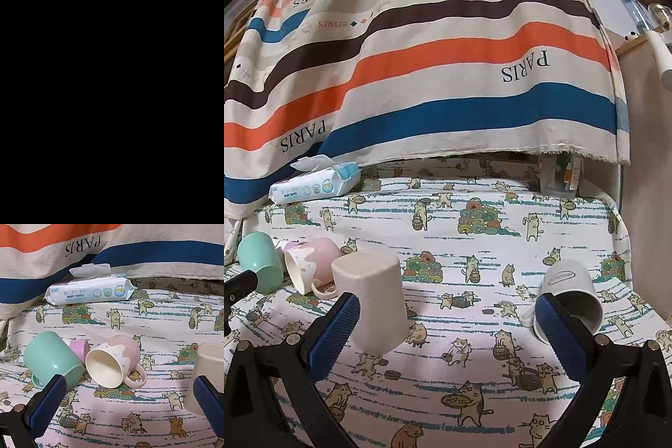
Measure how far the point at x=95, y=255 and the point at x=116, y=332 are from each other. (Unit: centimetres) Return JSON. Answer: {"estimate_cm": 23.0}
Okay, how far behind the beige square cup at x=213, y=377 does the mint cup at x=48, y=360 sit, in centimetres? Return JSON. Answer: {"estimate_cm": 6.9}
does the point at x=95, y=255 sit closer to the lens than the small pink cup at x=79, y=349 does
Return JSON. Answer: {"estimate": false}
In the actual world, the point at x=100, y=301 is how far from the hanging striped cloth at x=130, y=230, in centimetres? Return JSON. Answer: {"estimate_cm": 20.6}
